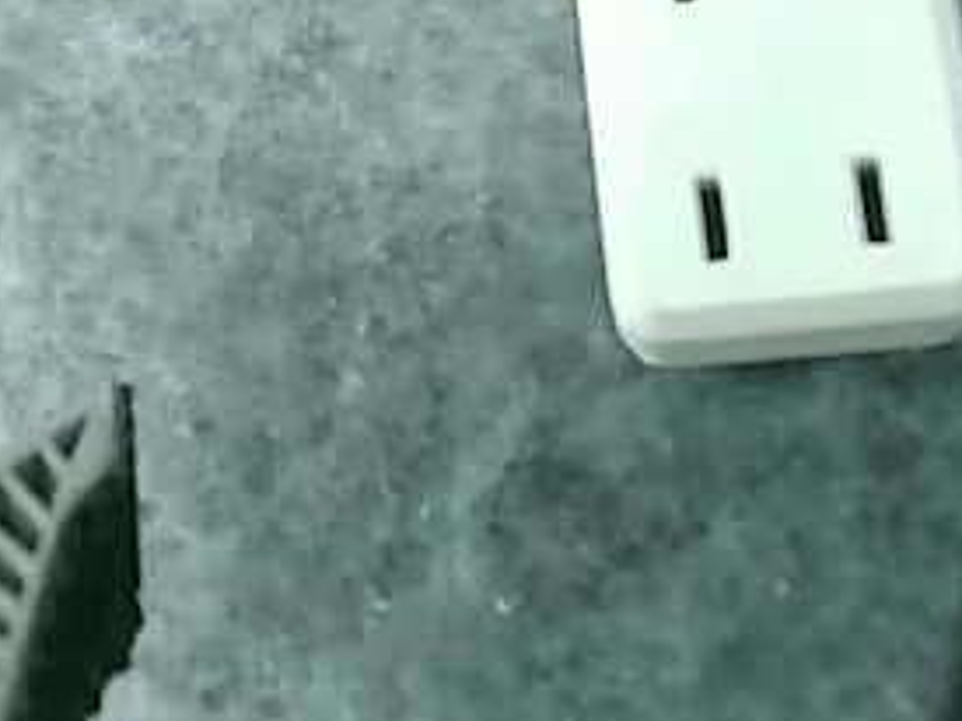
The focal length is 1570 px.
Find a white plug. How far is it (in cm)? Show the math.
Position in the image: (792, 176)
Opposite edges: (585, 59), (961, 18)
Span in the image = sqrt((961 - 585)^2 + (59 - 18)^2) = 378 px
Actual span ≈ 3.0 cm
Depth = focal length * actual span / span in the image = 1570 * 3.0 / 378 = 12.5 cm
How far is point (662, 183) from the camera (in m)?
0.130
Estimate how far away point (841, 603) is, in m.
0.138
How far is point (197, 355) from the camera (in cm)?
15.7
